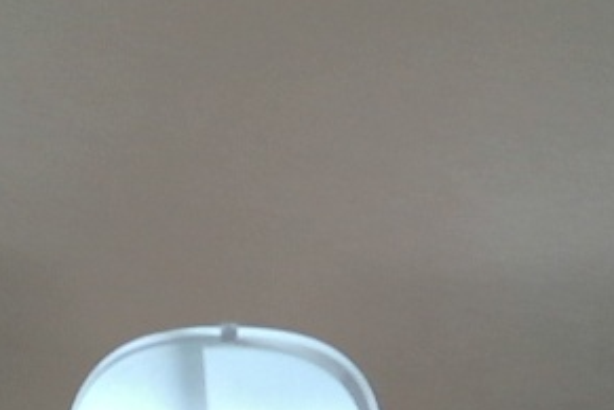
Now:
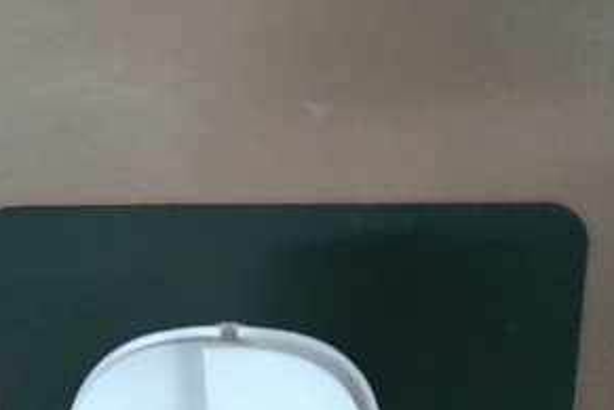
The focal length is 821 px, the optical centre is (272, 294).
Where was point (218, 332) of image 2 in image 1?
moved
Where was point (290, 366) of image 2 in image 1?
moved
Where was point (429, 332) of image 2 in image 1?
out of view
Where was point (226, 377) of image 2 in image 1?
moved
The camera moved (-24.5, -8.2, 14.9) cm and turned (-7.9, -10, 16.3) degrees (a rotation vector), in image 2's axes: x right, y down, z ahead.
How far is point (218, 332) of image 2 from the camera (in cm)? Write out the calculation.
Same point in image 1: it moved, so can't triangulate
Depth by eye: about 13.6 cm
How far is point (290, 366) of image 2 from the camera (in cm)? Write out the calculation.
Same point in image 1: it moved, so can't triangulate
Depth by eye: about 12.9 cm
